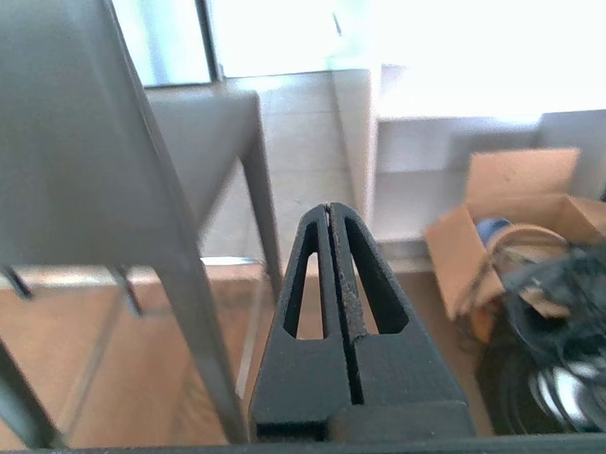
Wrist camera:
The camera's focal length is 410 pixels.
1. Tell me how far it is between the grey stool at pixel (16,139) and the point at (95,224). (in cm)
9.4 centimeters
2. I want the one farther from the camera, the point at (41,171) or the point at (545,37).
the point at (545,37)
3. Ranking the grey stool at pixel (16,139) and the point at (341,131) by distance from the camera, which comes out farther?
the point at (341,131)
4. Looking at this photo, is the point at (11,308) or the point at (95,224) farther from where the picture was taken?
the point at (11,308)
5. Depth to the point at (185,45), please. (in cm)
237.0 centimeters
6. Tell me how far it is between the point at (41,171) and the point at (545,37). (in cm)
121.3 centimeters
